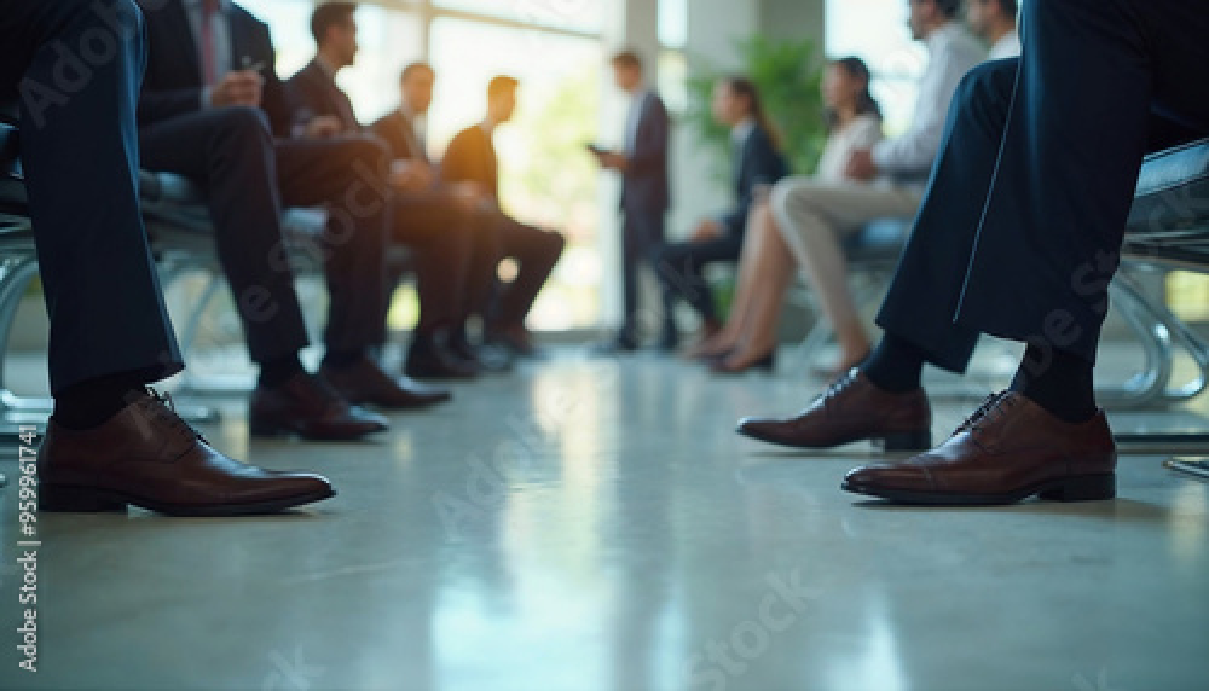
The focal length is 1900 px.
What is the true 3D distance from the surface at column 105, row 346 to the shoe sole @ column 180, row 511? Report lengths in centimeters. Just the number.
18.1

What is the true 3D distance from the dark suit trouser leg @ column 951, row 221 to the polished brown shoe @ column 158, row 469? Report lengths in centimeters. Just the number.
94.5

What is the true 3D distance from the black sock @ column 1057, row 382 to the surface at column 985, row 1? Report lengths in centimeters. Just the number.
147.6

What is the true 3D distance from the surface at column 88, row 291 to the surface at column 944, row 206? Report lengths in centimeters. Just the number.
97.9

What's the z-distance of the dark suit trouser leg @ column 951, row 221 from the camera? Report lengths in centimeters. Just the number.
219.9

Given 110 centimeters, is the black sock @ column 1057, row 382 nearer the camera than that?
Nope.

